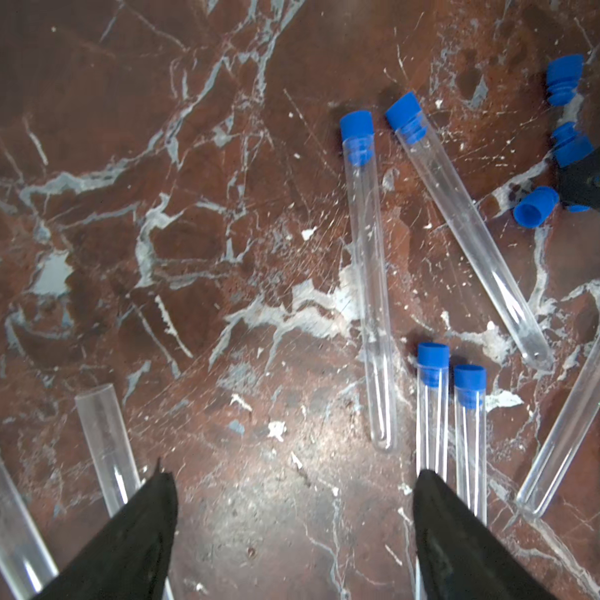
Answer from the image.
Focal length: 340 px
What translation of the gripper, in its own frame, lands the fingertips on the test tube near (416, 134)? Right 6.1 cm / up 8.1 cm / forward 12.1 cm.
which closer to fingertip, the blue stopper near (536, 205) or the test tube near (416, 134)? The test tube.
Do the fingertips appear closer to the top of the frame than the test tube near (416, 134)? No.
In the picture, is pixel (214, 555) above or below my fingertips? Below.
